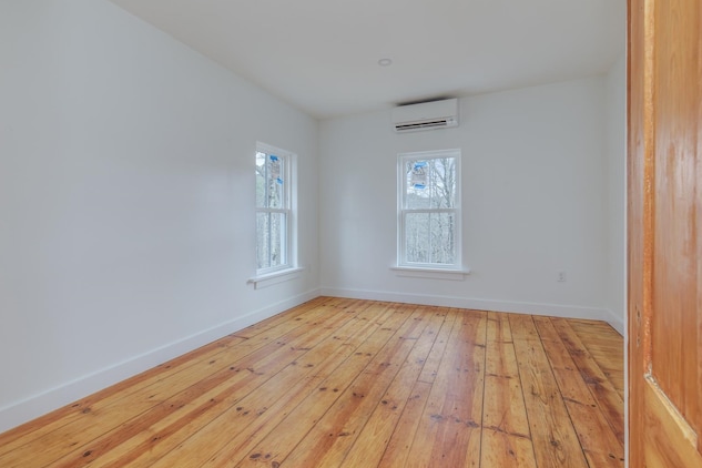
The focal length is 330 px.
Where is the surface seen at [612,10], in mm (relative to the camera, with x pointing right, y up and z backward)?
(1845, 1575, -2346)

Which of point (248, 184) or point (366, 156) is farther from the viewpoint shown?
point (366, 156)

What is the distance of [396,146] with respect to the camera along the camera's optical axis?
430 centimetres

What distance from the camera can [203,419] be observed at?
178 centimetres

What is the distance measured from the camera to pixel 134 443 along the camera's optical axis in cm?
159

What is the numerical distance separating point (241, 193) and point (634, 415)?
10.5 feet

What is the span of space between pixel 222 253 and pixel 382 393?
1.90 metres

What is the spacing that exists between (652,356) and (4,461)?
2.39 meters

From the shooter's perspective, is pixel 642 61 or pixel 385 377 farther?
pixel 385 377

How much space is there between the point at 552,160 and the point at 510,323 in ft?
5.95

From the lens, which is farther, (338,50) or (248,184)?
(248,184)

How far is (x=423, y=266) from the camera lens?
14.0 feet

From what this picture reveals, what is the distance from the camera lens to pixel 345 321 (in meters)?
3.57

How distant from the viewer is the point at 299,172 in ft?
14.2

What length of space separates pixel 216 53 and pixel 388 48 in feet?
4.87

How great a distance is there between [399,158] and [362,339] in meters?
2.42

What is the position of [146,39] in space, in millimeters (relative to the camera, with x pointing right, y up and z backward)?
(-1485, 1416, -2414)

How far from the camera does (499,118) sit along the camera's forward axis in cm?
380

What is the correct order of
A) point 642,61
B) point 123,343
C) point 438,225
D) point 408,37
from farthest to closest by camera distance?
point 438,225 > point 408,37 > point 123,343 > point 642,61

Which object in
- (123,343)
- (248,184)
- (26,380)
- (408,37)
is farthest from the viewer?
(248,184)

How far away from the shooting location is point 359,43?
2.74 m

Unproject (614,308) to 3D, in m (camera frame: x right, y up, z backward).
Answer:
(2.53, -0.72, -3.18)

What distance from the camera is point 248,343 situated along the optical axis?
115 inches
